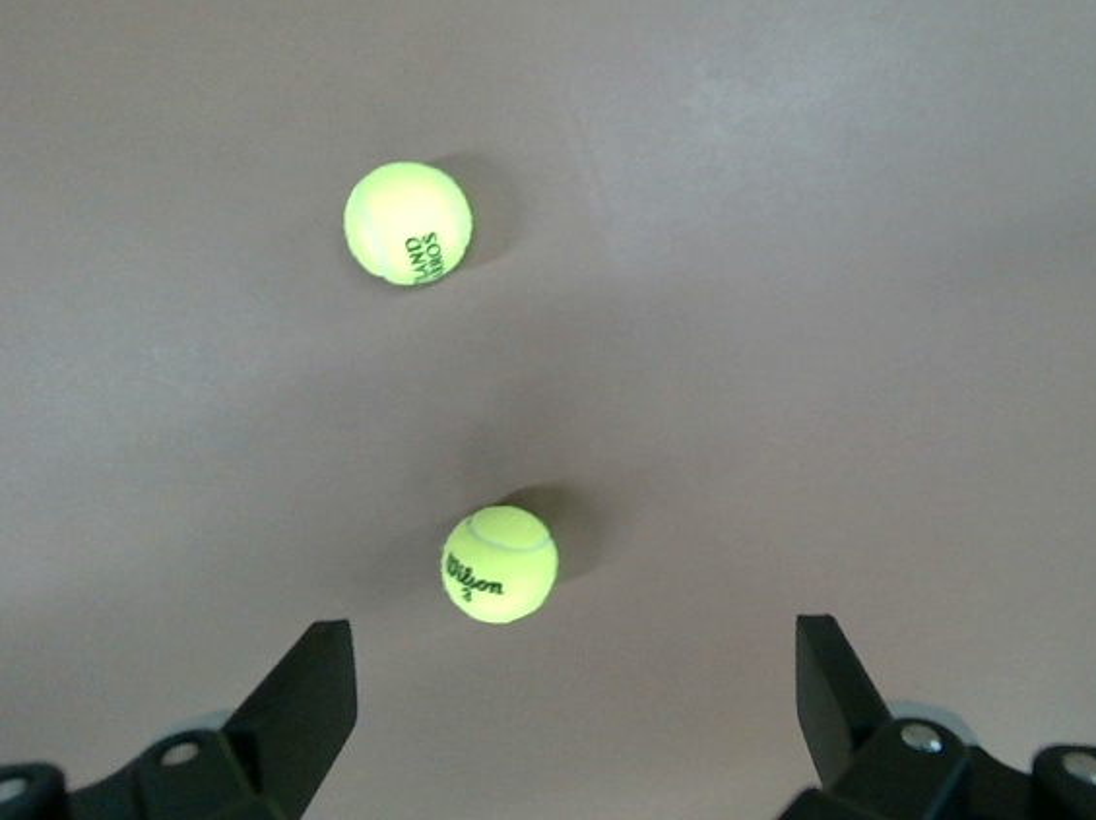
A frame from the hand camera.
how wide the ball at (408, 210) is?
A: 2.6 in
B: 1.4 in
A
Checking: how far is the ball at (408, 210) from my camera right now?
A: 15.2 in
B: 7.5 in
C: 61.8 in
D: 30.6 in
A
